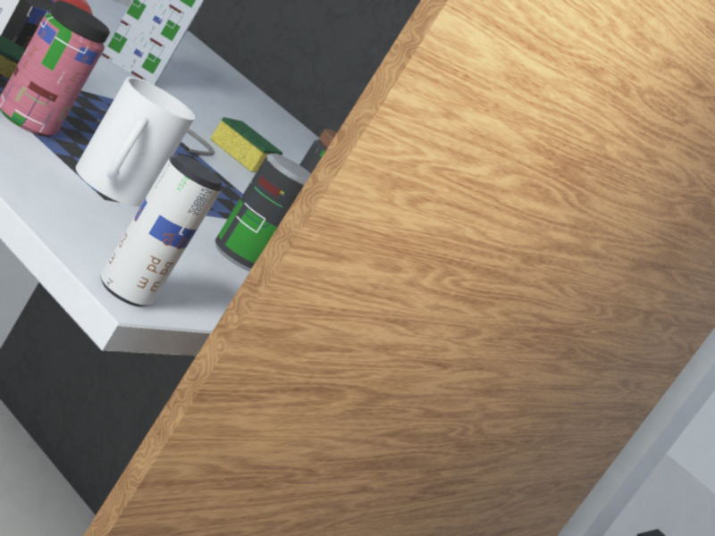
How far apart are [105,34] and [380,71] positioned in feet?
1.717

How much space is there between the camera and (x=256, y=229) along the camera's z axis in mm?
1339

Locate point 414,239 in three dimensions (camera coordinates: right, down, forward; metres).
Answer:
(0.049, -0.024, 1.063)

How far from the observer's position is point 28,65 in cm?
132.4

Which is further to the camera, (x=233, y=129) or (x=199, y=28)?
(x=199, y=28)

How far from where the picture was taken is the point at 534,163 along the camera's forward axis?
113.1 centimetres

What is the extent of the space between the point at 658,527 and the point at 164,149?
367.8 cm

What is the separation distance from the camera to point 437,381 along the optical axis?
1.280 metres

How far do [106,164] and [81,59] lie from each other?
12.3cm

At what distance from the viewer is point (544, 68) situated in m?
1.038

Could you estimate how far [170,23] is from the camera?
72.46 inches

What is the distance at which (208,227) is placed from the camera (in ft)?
4.653

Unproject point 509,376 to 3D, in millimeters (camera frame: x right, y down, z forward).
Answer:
(176, 125, 1413)

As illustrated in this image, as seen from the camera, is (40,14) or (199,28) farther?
(199,28)

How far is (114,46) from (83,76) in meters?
0.528

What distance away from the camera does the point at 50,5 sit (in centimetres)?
165.3

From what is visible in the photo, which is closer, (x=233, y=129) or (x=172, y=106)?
(x=172, y=106)
